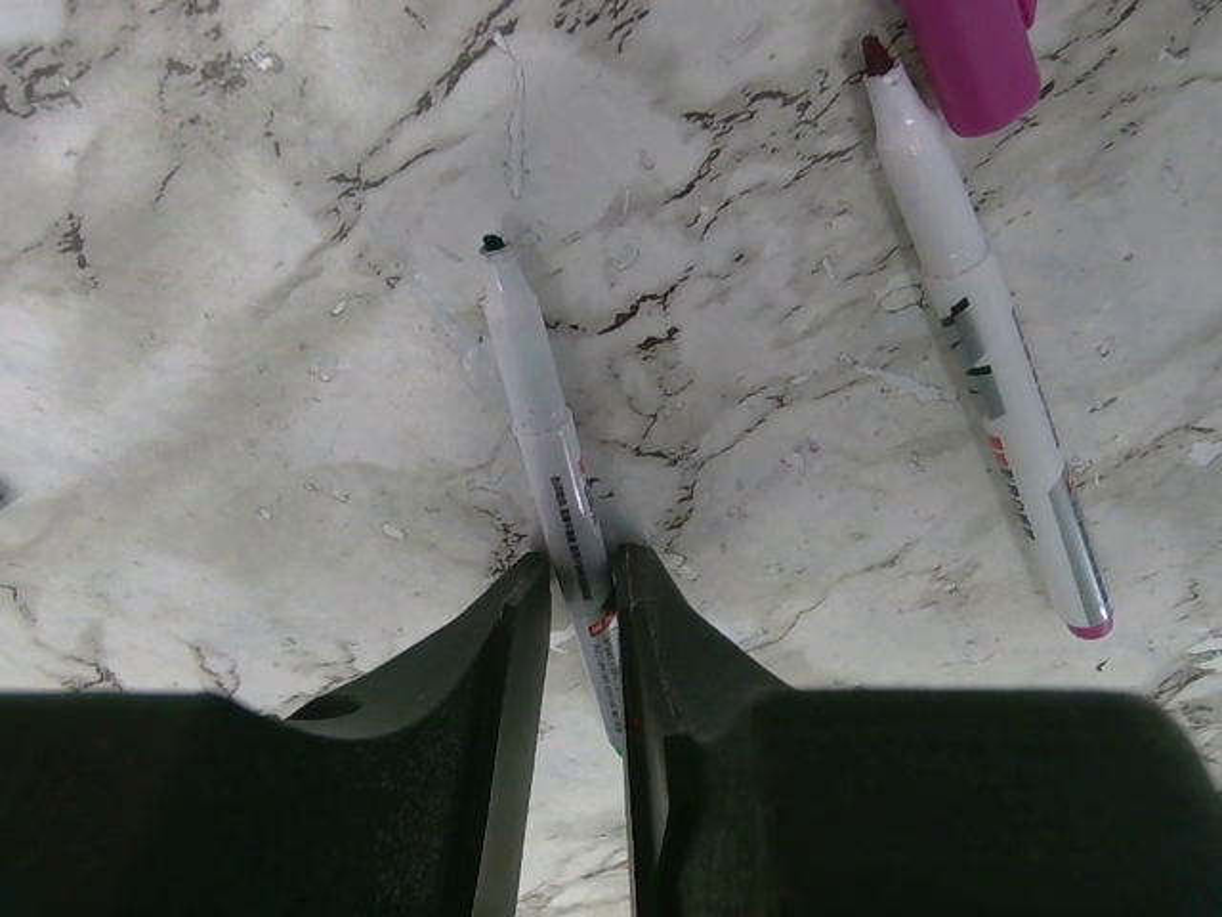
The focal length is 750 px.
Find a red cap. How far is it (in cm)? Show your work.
Location: (974, 46)
Endpoints: (928, 69), (1035, 63)
Apparent size = √((1035 - 928)² + (69 - 63)²) = 107 px
Physical size ≈ 1.2 cm
Depth = focal length × physical size / apparent size = 750 × 1.2 / 107 = 8.4 cm
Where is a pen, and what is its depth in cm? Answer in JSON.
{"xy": [965, 285], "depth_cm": 10.8}
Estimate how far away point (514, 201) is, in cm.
10.3
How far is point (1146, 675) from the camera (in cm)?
18.3
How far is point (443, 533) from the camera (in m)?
0.14
